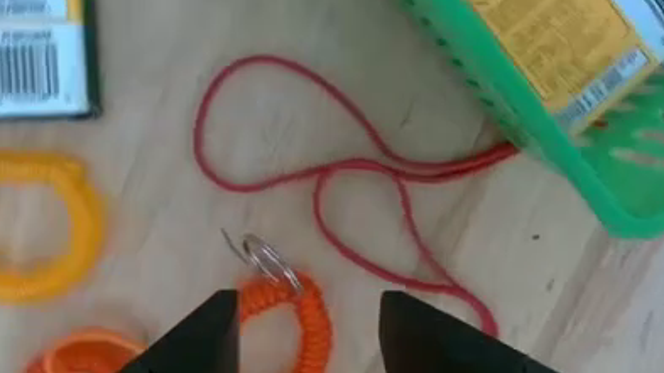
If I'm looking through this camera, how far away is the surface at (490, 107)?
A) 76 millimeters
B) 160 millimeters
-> B)
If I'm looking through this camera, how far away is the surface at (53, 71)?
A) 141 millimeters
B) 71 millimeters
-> A)
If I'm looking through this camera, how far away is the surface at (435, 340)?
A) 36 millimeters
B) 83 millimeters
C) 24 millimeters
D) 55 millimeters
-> B)
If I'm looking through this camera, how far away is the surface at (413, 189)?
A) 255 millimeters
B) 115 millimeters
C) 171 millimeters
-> C)
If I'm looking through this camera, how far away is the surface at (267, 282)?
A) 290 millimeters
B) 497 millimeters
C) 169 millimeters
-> C)
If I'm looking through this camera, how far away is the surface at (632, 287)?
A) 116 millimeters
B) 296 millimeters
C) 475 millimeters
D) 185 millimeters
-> D)
